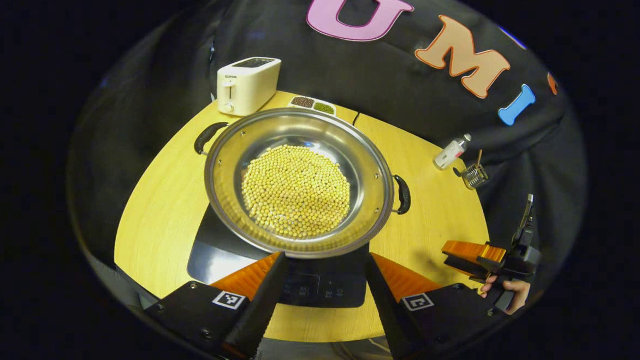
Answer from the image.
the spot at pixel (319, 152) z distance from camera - 34.3 centimeters
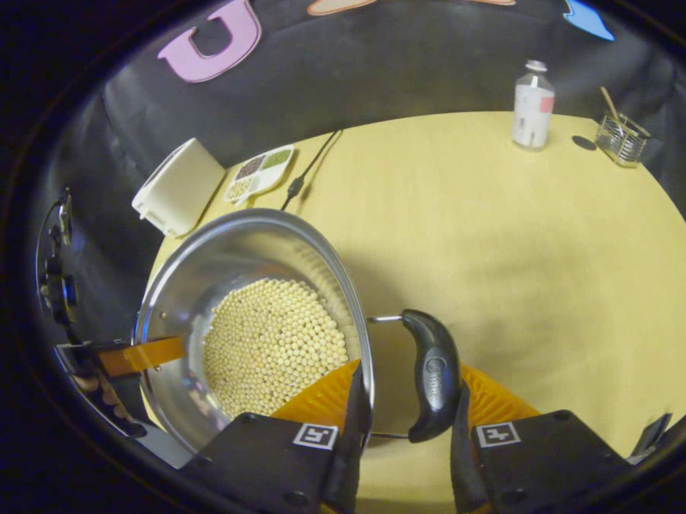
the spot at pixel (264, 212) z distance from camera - 19.0 centimeters
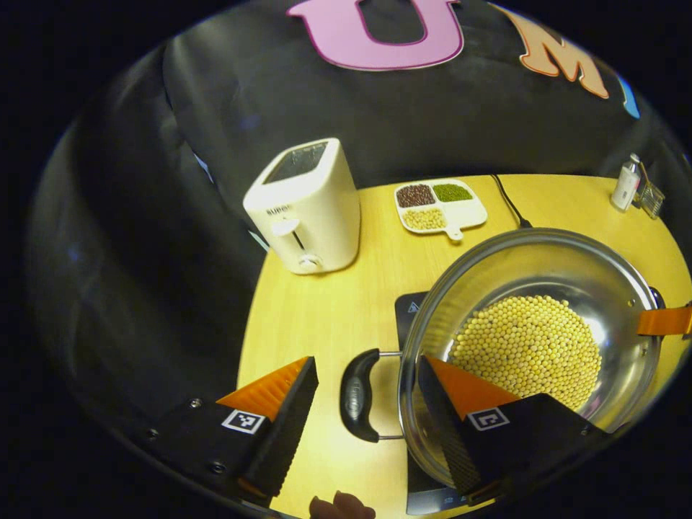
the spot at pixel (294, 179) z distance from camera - 27.0 centimeters
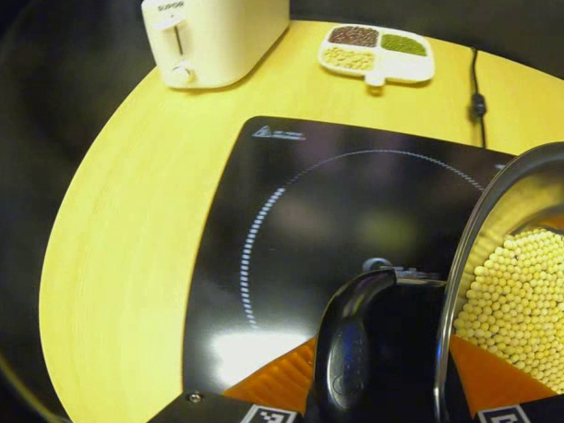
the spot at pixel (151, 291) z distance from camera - 22.3 centimeters
